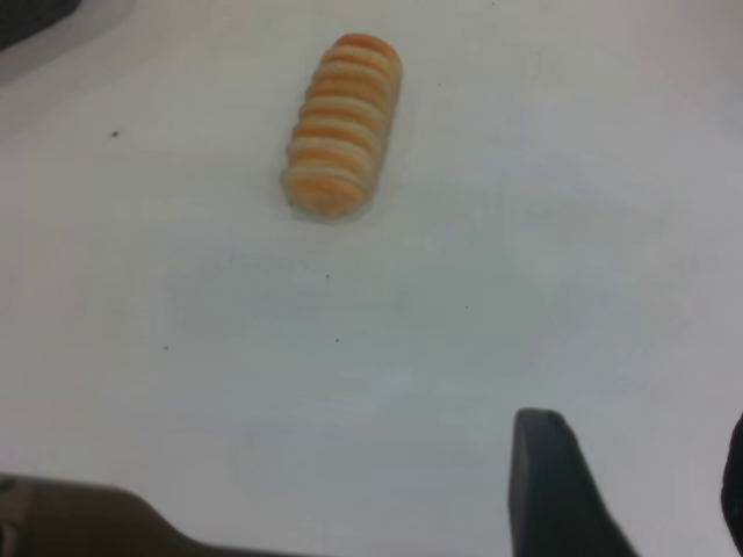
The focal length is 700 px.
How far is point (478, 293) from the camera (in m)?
0.460
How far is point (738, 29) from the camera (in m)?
0.564
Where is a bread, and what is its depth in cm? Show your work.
Location: (337, 150)
Edges: (299, 113), (388, 136)
Size in pixels = √((388 − 299)² + (136 − 113)²) = 92 px
Actual size ≈ 6.2 cm
Distance from the camera = focal length × actual size ÷ size in pixels = 700 × 6.2 ÷ 92 = 47.2 cm
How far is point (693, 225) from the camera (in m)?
0.485
